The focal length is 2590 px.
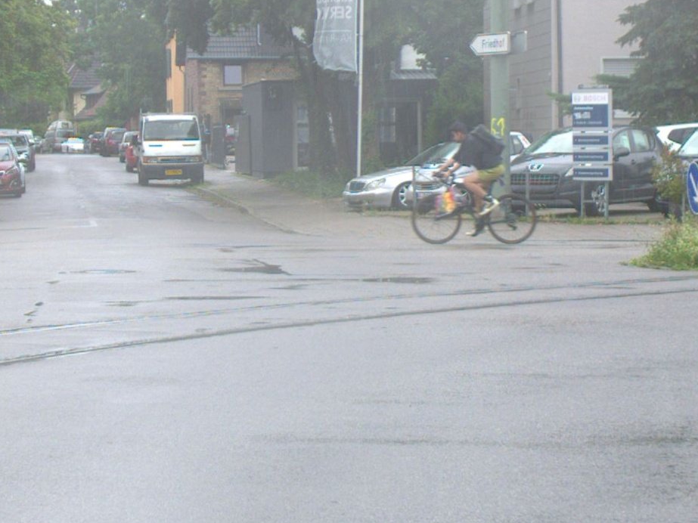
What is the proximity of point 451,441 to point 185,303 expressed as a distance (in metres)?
9.96

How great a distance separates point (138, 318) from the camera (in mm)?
21434

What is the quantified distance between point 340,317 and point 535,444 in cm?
798

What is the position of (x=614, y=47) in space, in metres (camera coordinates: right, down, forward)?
(6.32, -5.06, 62.17)

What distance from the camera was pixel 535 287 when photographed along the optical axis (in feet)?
84.1

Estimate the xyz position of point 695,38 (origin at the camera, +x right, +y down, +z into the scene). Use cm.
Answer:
(749, -478, 5640)

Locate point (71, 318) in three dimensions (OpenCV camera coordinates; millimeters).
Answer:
(-2281, 468, 21257)

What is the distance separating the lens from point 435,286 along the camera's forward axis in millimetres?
25517

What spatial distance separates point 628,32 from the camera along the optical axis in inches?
2450

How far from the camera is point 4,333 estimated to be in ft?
64.4

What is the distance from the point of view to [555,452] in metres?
13.2

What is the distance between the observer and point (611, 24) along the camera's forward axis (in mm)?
62198

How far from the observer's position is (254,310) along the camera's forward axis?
2258cm

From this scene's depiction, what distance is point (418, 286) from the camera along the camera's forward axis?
25.5 metres
